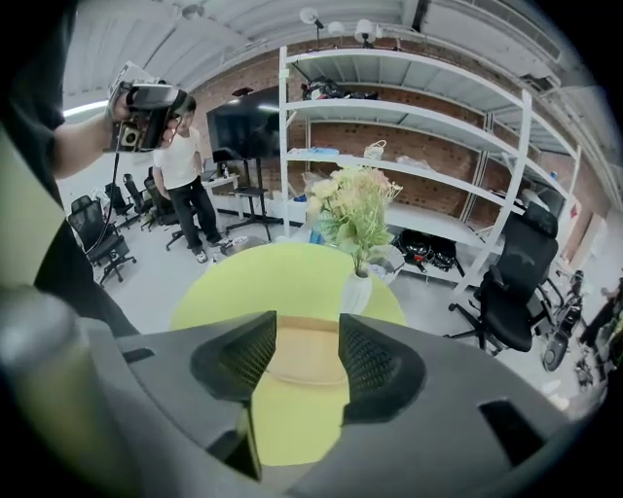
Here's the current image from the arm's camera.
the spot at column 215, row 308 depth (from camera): 13.1 inches
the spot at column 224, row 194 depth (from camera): 100.3 inches
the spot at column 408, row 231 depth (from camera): 54.7 inches
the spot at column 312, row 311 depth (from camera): 13.3 inches
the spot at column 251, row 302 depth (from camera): 14.1 inches
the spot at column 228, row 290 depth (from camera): 15.2 inches
